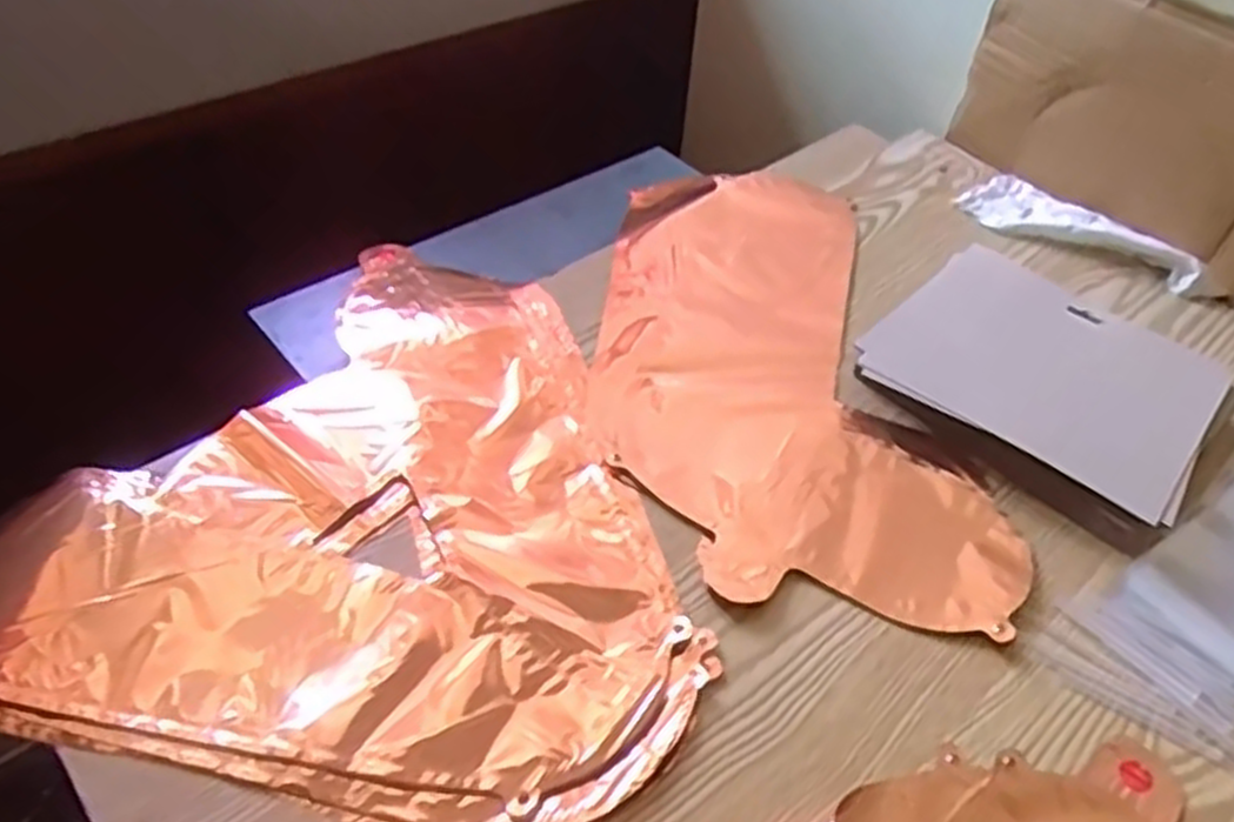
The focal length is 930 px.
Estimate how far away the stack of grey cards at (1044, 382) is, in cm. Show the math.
Opposite edges: (876, 323), (1181, 499)
Physical size ≈ 23.2 cm
Apparent size = √((1181 − 876)² + (499 − 323)²) = 352 px
Distance from the camera = focal length × physical size / apparent size = 930 × 23.2 / 352 = 61.3 cm
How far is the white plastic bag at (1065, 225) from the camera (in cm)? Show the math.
Opposite edges: (964, 190), (1204, 275)
Physical size ≈ 20.6 cm
Apparent size = √((1204 − 964)² + (275 − 190)²) = 255 px
Distance from the camera = focal length × physical size / apparent size = 930 × 20.6 / 255 = 75.1 cm
